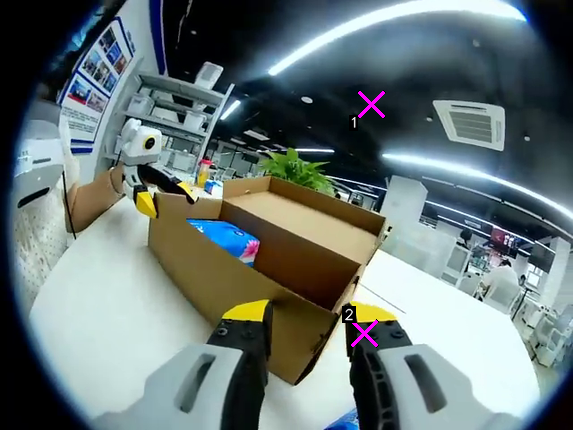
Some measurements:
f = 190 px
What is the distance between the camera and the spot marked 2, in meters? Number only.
0.07
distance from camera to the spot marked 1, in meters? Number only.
2.42
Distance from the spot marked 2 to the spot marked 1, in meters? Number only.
3.16
